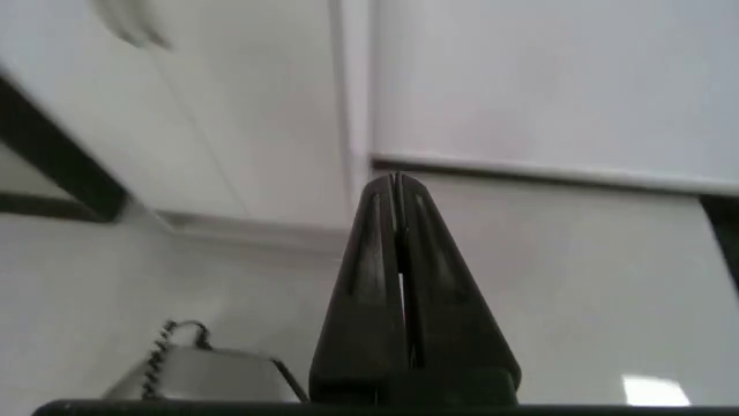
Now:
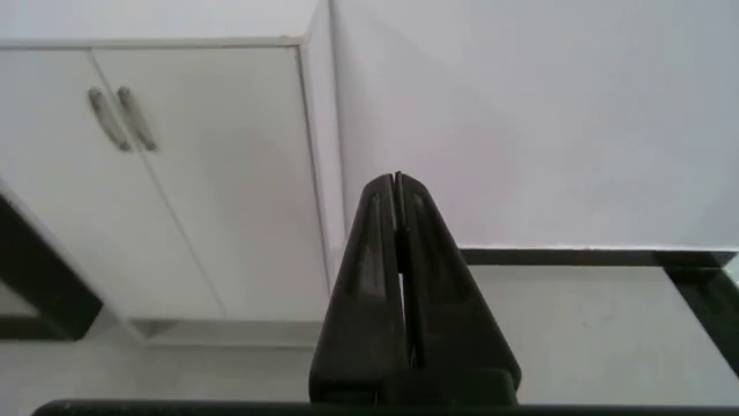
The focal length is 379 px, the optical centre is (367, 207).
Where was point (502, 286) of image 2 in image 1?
[527, 208]
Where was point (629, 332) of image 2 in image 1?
[648, 264]
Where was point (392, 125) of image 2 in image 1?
[433, 23]
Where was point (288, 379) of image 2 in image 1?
[307, 277]
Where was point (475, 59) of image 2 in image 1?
out of view
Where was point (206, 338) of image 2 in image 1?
[230, 233]
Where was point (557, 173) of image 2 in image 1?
[612, 94]
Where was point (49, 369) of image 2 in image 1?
[89, 247]
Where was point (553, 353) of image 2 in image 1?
[566, 277]
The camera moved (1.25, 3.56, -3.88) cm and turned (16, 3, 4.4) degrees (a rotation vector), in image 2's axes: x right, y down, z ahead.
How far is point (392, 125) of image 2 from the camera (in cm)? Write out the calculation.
Match in image 1: (433, 23)
Lens distortion: small
Without the rotation = (433, 23) rotated by (-16, -3, -4.4) degrees = (399, 138)
Disparity in y = 138 − 125 = 13 px
Pixels from centre = 138 − 207 = -69 px
Depth = (focal length × move down − pixels from centre × move ahead) ÷ disparity = (379 × 3.56 − (-69) × (-3.88)) ÷ 13 = (1349.24 − 267.72) ÷ 13 = 1081.52 ÷ 13 = 83.2 cm
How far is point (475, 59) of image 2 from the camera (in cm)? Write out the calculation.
Match in image 1: out of view, so can't triangulate
Depth by eye ≈ 72.5 cm
